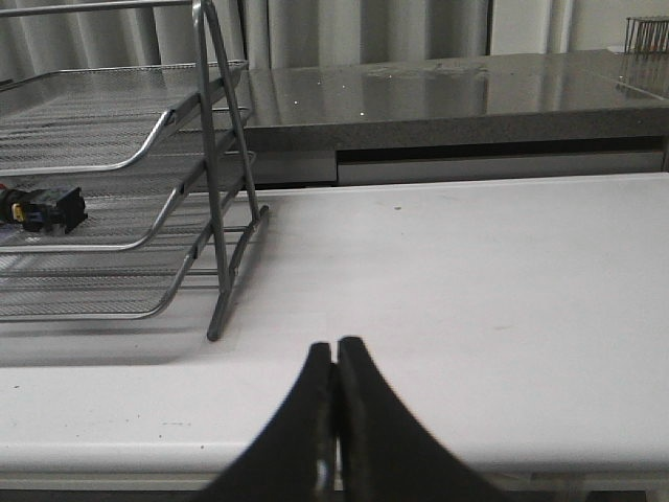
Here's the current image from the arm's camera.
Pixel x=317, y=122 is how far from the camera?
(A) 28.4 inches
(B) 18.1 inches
(A) 28.4 inches
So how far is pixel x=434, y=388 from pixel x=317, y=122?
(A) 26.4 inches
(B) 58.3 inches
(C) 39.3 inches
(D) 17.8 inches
(D) 17.8 inches
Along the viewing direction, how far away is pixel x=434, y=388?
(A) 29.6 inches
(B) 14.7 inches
(B) 14.7 inches
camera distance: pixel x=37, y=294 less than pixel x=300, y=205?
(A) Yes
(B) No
(A) Yes
